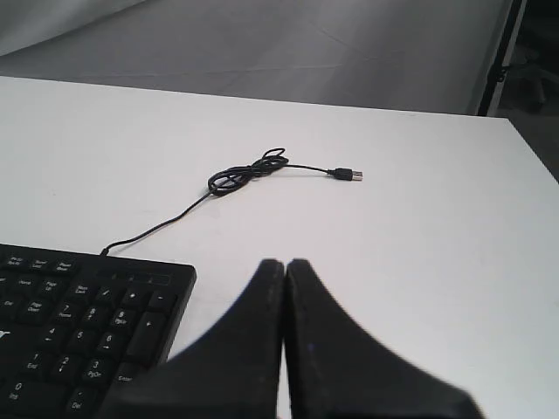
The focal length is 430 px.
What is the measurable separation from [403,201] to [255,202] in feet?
0.548

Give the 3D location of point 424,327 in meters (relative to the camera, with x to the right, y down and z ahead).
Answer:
(0.114, 0.106, 0.339)

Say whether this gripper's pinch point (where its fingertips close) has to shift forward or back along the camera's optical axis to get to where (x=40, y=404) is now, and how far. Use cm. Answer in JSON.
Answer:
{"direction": "forward", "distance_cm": 12.4}

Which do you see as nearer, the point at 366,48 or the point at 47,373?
the point at 47,373

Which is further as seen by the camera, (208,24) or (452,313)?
(208,24)

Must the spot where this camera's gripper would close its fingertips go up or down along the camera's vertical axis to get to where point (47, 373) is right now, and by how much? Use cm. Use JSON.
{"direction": "down", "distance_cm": 7.5}

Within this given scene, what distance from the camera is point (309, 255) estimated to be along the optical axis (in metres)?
0.399

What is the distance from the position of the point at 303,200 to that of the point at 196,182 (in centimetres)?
12.4

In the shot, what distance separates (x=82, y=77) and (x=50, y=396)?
109.1cm

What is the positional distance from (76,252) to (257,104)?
1.355 ft

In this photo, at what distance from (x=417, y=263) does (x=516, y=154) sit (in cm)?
30.2

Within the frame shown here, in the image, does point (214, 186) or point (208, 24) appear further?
point (208, 24)

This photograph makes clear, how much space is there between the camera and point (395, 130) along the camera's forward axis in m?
0.640

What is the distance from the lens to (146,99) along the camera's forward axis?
680 millimetres

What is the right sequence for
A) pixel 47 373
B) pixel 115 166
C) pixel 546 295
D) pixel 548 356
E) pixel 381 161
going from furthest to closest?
pixel 381 161 > pixel 115 166 > pixel 546 295 > pixel 548 356 > pixel 47 373

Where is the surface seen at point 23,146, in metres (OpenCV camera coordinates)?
(-0.312, -0.057, 0.530)

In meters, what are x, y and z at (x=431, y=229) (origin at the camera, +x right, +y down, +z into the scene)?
(0.157, 0.038, 0.445)

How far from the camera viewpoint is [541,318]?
0.355 meters

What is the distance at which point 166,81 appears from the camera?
116.9cm

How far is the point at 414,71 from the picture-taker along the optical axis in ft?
3.654

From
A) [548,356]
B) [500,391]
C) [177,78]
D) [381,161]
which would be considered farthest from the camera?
[177,78]

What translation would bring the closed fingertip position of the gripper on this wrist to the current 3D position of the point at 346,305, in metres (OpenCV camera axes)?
(0.053, 0.059, 0.231)

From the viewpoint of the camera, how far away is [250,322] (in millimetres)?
81

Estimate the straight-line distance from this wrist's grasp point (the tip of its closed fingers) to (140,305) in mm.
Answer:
216

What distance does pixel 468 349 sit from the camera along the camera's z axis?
32.4 centimetres

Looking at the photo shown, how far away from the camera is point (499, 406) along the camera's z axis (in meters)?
0.287

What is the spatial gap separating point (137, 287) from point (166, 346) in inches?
2.08
